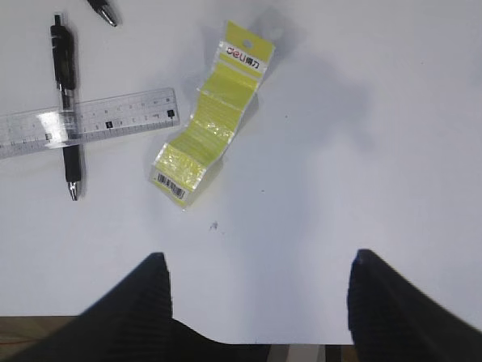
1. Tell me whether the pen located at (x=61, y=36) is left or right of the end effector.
left
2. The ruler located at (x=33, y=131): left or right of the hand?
left
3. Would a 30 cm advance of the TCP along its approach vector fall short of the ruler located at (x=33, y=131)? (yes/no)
no
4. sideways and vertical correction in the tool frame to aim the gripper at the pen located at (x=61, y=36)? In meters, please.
left by 0.148; up by 0.045
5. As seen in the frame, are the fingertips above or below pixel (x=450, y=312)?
above
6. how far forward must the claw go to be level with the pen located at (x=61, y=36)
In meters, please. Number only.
0.236
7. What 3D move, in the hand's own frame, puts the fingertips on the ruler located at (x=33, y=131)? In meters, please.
left by 0.183; down by 0.029; forward by 0.228
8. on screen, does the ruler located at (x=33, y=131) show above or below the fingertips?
above
